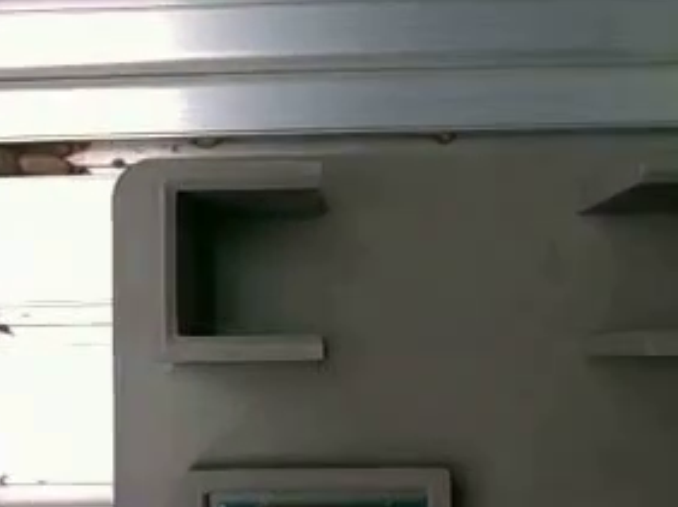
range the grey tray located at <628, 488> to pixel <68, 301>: 13.7 cm
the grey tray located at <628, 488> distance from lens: 21.9 cm
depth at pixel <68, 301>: 22.4 cm
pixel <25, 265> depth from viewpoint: 22.4 cm
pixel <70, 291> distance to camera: 22.4 cm
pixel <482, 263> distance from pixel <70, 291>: 9.7 cm
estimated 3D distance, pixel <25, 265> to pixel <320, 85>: 8.3 cm
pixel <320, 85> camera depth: 23.2 cm
